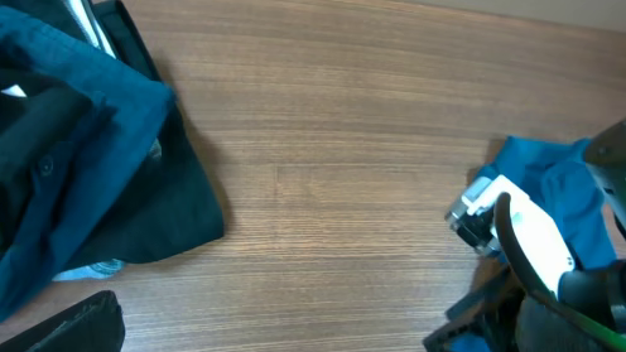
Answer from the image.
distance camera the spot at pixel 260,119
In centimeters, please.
Around 48.2 centimeters
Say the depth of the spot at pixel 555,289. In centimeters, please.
Around 23.0 centimeters
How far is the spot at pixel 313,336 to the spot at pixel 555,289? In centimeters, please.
Around 23.7 centimeters
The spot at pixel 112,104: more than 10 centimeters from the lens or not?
Yep
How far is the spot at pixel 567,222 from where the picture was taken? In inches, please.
Around 19.6 inches
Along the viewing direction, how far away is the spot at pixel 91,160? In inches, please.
Around 13.0 inches
